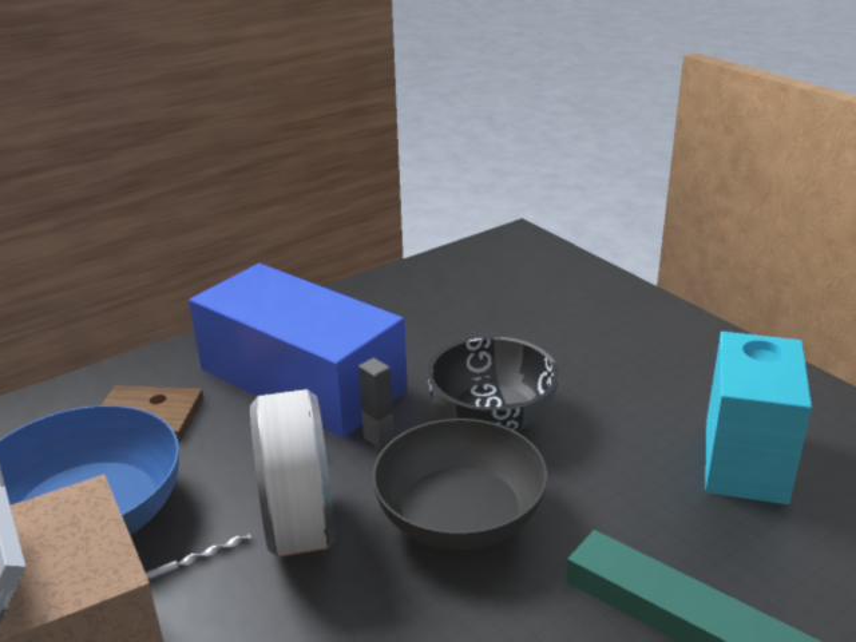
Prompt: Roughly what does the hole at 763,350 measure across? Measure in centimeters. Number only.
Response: 2.4

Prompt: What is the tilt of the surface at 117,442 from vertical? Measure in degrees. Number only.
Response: 40

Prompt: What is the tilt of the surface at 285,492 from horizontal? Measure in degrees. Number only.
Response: 64

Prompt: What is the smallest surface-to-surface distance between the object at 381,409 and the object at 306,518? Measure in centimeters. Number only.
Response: 4.3

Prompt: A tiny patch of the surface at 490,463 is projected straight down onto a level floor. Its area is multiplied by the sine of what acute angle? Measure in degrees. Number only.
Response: 44

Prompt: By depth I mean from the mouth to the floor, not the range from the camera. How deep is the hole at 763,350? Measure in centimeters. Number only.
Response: 0.6

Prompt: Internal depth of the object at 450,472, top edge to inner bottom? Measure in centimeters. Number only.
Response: 2.5

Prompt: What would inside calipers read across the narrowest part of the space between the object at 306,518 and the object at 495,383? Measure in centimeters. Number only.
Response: 7.9

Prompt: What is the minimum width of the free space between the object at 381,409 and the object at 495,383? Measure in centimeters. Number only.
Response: 2.6

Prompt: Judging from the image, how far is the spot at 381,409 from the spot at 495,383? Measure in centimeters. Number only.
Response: 9.4

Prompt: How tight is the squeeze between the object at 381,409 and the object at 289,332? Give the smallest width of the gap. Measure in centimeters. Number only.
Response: 1.0

